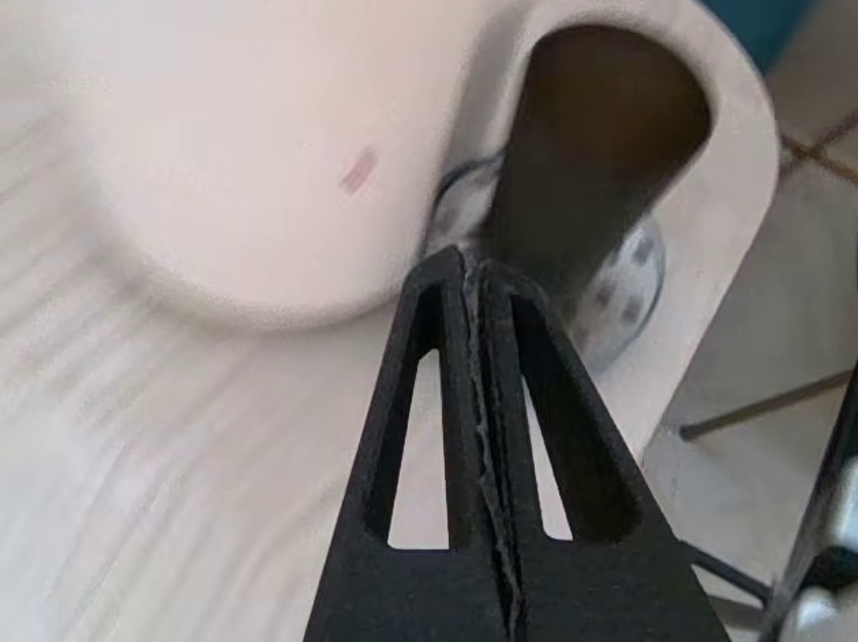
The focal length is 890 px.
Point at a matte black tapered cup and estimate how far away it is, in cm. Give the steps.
Pixel: (615, 116)
Endpoints: (519, 102), (650, 210)
Size in the image = sqrt((650 - 519)^2 + (210 - 102)^2) = 170 px
Real size ≈ 6.8 cm
Distance from the camera = focal length * real size / size in the image = 890 * 6.8 / 170 = 35.6 cm
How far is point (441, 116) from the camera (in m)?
0.348
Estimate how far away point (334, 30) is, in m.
0.282
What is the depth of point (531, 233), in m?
0.387
